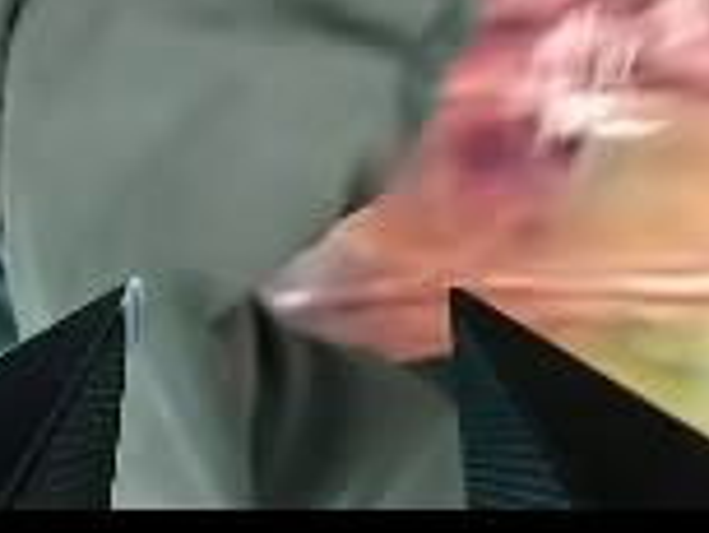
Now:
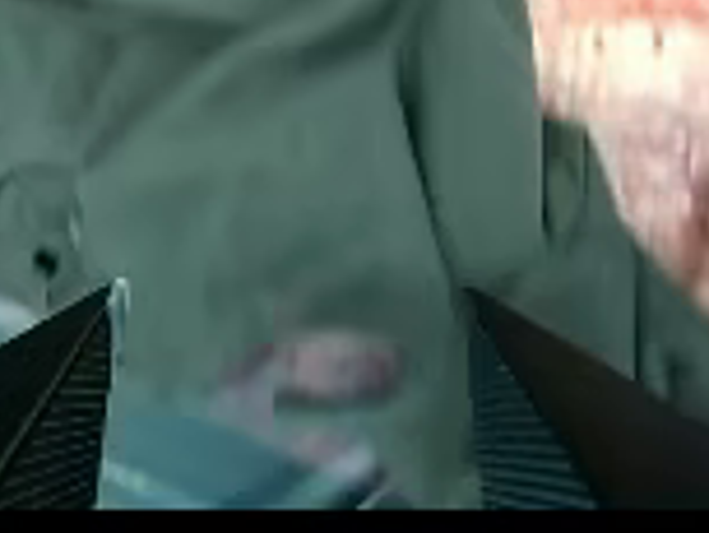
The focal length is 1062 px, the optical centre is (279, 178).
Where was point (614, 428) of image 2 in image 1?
on the gripper
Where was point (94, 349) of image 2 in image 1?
on the gripper
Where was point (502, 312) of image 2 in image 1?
on the gripper
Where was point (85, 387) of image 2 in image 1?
on the gripper
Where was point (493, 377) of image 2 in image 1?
on the gripper
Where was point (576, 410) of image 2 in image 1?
on the gripper
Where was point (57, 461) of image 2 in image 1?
on the gripper
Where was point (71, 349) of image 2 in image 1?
on the gripper
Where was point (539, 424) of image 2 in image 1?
on the gripper
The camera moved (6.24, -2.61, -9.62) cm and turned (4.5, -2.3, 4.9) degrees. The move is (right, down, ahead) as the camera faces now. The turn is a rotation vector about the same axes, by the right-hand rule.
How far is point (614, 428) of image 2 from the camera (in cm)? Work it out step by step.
In image 1: it moves with the camera, so can't triangulate
Depth by eye ≈ 13.9 cm
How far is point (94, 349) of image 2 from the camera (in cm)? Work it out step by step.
In image 1: it moves with the camera, so can't triangulate
Depth by eye ≈ 17.7 cm
